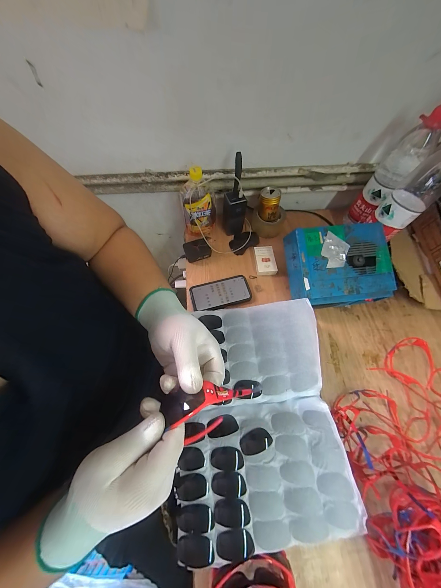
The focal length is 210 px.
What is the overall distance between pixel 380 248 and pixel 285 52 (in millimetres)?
440

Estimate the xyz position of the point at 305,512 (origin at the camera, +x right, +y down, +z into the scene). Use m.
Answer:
(0.132, 0.338, 0.320)

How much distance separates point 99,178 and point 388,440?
939 millimetres

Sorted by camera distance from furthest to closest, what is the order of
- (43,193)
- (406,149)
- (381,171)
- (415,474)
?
(381,171)
(406,149)
(415,474)
(43,193)

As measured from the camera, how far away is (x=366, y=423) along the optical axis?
1.523 ft

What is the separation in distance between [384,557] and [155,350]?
0.536m

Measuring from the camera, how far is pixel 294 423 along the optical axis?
36.9cm

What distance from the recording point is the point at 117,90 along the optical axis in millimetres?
407

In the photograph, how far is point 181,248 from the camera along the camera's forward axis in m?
0.886

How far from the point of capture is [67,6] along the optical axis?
321 millimetres

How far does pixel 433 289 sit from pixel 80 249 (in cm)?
80.3

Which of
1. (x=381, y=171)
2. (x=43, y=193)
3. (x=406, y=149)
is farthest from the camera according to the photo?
(x=381, y=171)

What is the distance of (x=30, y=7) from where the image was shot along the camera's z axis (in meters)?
0.320

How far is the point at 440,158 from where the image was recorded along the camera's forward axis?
445mm

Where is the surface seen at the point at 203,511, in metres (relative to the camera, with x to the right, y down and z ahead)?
(-0.029, 0.361, 0.344)

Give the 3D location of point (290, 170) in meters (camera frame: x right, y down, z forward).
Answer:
(0.202, -0.354, 0.597)

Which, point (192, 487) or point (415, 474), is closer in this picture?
point (192, 487)

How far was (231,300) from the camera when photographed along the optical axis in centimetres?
56.9

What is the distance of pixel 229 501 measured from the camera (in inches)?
13.78

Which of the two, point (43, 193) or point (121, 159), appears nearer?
point (43, 193)

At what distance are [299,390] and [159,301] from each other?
1.031 ft

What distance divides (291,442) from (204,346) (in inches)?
10.26

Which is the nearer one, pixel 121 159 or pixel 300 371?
pixel 300 371
